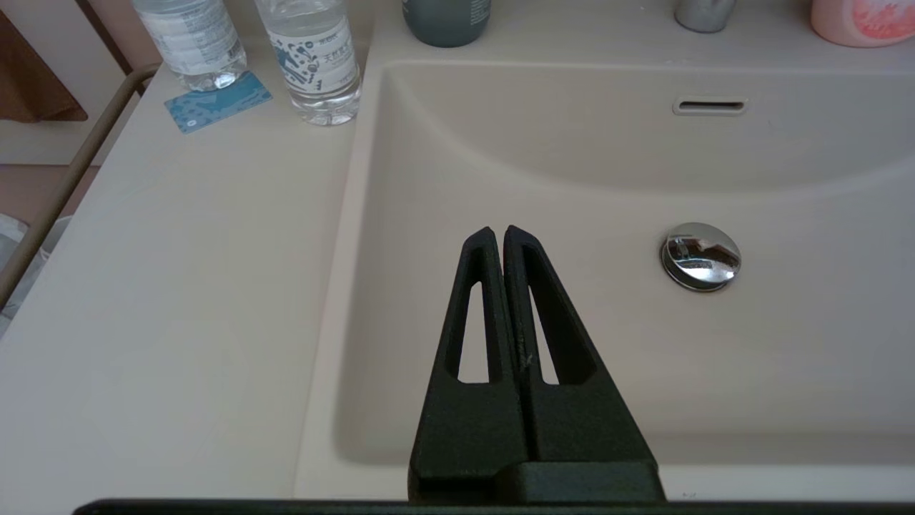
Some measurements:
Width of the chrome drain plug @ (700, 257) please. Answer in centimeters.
roughly 7.0 cm
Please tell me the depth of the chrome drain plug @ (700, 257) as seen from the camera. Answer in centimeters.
It's 43.0 cm away.
